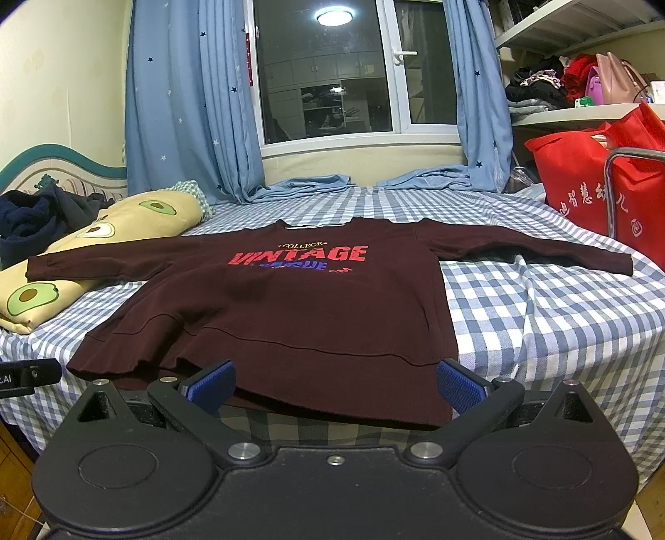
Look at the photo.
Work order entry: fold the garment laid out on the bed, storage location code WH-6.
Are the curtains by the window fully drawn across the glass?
No, they are pulled open to the sides.
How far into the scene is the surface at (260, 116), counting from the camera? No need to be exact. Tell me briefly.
About 1644 mm.
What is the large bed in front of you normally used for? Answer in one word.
Sleeping
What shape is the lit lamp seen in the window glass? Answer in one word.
Round
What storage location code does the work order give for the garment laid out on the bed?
The storage location code is WH-6.
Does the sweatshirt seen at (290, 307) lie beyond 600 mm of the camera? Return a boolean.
False
